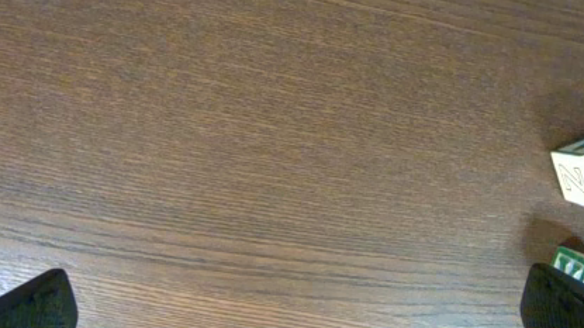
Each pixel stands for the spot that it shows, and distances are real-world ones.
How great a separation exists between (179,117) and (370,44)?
4.60 inches

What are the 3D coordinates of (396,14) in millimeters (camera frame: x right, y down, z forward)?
(60, -85, 255)

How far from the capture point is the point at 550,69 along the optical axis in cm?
25.9

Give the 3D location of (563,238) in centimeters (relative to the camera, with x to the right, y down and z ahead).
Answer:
(16.1, 4.4, 26.9)

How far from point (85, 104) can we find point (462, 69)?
217mm

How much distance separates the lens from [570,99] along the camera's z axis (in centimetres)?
26.1

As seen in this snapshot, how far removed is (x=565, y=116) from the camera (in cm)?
26.2

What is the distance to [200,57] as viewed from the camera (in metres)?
0.256

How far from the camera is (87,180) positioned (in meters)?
0.263

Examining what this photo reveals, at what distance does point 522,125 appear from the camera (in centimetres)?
26.2

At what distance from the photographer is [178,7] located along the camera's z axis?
0.253 meters

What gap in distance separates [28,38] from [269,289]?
0.197 m

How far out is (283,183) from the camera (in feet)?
0.867

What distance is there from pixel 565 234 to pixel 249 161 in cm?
19.1

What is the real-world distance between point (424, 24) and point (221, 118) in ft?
0.420

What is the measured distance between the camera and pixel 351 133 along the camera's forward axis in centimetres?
26.2

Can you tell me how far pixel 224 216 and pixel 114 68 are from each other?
10.4cm

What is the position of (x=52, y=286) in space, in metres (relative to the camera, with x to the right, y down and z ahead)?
(-0.045, 0.023, 0.089)
